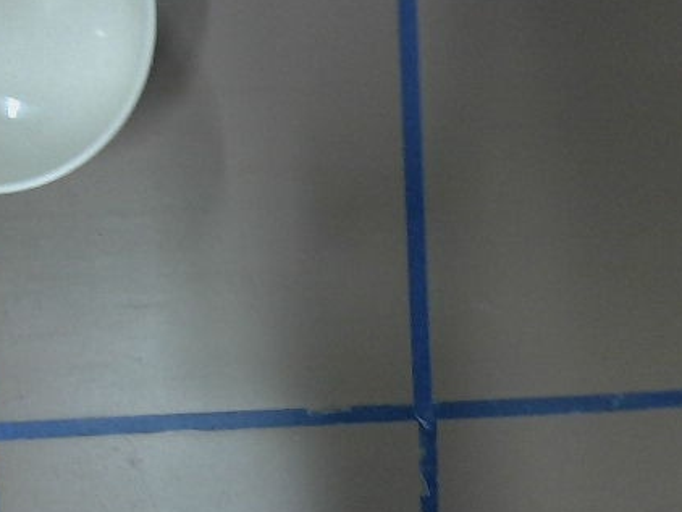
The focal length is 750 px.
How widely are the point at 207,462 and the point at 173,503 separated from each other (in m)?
0.030

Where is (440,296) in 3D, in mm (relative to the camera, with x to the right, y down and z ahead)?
(53, 22, 403)

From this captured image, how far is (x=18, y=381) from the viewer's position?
0.387 metres

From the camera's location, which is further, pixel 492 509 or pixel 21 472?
pixel 492 509

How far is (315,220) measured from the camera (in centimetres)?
39.3

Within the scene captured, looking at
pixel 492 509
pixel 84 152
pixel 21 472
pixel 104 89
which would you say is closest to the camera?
pixel 84 152

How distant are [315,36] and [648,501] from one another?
0.312m

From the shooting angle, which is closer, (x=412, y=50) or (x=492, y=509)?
(x=412, y=50)

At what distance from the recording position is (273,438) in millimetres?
403

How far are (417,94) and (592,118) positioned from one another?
92 millimetres

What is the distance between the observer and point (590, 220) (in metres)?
0.405

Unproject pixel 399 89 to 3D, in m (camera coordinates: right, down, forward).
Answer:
(0.030, -0.085, 0.390)

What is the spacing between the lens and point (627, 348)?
414 mm

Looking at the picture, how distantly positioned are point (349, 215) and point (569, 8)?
0.153 metres

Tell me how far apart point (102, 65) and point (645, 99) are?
0.278 meters

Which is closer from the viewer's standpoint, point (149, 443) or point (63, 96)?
point (63, 96)

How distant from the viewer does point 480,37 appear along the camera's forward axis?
1.281ft

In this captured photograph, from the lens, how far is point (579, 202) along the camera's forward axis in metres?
0.404

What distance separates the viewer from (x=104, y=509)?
39.8 cm

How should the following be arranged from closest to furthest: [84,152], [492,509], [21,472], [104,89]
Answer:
[84,152]
[104,89]
[21,472]
[492,509]

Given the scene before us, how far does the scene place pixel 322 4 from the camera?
0.382 meters

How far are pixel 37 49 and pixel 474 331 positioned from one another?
26.9cm

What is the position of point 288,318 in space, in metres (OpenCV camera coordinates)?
(-0.028, 0.034, 0.397)
